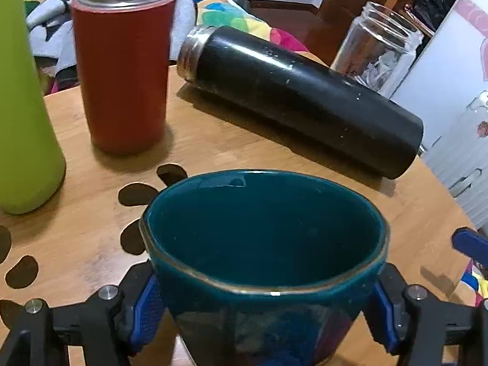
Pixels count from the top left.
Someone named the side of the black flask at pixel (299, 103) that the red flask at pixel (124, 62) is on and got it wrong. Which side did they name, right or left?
right
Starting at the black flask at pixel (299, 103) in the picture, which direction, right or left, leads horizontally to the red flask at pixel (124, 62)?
left
